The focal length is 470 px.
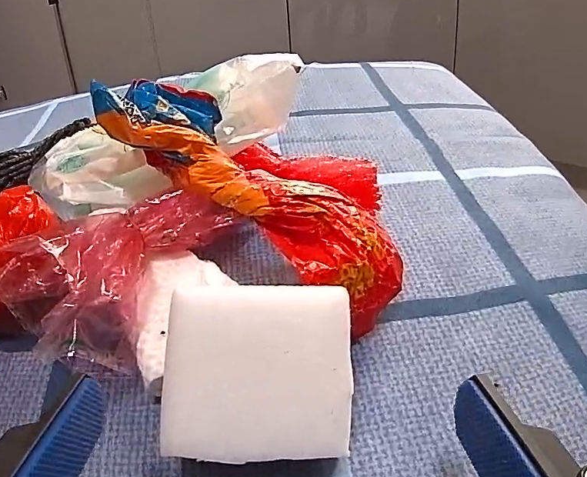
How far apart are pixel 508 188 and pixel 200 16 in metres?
1.17

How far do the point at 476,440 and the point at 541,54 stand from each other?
3.716 feet

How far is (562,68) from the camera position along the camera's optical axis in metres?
0.96

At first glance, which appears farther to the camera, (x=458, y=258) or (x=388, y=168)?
(x=388, y=168)

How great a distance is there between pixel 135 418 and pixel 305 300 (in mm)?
79

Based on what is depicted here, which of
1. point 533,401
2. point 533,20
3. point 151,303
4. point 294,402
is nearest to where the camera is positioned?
point 294,402

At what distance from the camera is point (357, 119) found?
34.8cm

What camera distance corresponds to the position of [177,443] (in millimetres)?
126

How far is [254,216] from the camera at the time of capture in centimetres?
17.7

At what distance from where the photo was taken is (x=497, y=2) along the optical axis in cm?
92.7

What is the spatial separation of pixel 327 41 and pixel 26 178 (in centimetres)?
102.0

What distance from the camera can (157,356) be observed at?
16.4cm

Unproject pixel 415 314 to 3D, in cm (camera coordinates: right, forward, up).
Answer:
(5.2, 19.6, -3.2)

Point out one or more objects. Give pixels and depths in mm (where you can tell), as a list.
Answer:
- white foam block [257, 374]: 133 mm
- orange-and-blue snack packet [191, 146]: 187 mm
- clear pink wrapper [91, 277]

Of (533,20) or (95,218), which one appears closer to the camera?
(95,218)

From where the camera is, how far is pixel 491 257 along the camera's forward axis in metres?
0.22

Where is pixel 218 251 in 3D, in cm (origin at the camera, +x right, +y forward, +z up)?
(-3.7, 23.4, -0.7)

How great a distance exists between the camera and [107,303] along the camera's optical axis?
0.519 feet
